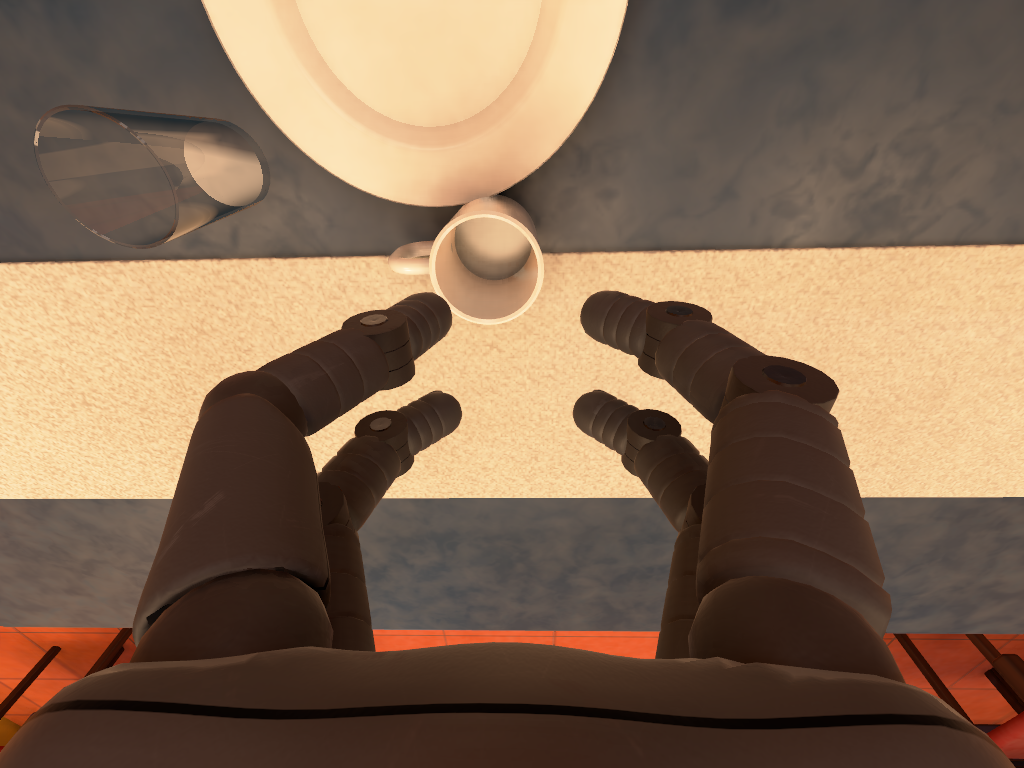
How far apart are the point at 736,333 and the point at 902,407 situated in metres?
0.21

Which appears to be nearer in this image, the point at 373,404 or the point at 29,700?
the point at 373,404

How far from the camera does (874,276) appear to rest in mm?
344

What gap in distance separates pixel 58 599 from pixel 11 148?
73.1 cm

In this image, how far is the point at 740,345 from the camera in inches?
3.48

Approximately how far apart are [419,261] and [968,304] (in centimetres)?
47.2

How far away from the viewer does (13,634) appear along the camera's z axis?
228.7 cm

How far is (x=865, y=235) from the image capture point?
331mm

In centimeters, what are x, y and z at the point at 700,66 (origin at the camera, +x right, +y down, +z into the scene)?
(12.8, -21.5, 27.4)

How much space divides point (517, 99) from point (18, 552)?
2.971ft

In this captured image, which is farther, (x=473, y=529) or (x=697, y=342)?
(x=473, y=529)

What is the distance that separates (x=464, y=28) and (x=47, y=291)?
1.403 ft

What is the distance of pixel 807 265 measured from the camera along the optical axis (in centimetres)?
34.0

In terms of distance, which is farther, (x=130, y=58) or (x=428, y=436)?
(x=130, y=58)

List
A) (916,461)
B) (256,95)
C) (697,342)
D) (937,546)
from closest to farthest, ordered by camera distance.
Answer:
(697,342) → (256,95) → (916,461) → (937,546)

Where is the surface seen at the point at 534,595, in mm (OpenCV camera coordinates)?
(35, 329, 628)

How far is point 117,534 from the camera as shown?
564 millimetres

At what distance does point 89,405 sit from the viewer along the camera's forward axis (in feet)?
1.42

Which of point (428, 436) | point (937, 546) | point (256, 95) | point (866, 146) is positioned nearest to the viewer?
point (428, 436)

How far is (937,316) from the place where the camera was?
0.36m

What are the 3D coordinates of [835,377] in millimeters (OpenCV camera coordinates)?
(319, -6, 399)

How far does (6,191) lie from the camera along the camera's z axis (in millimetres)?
325

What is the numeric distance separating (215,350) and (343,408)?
395mm
